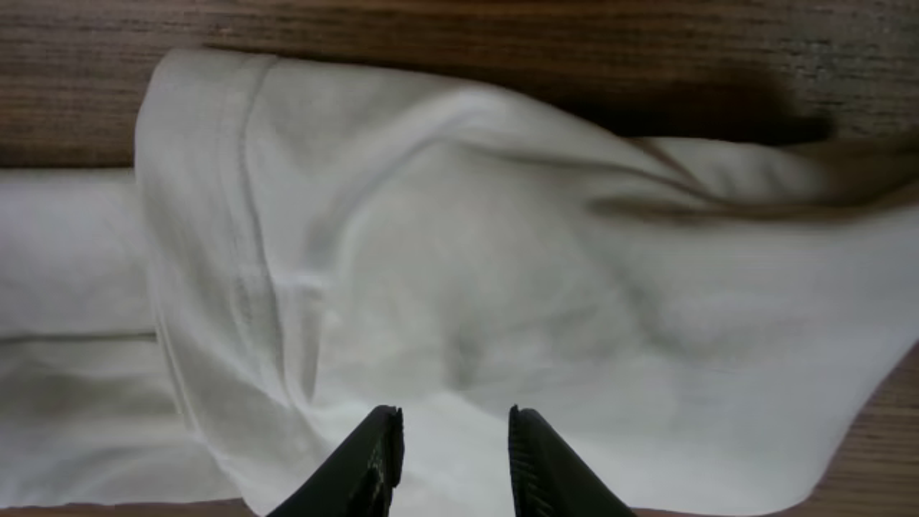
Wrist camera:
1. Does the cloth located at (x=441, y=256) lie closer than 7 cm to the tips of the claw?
yes
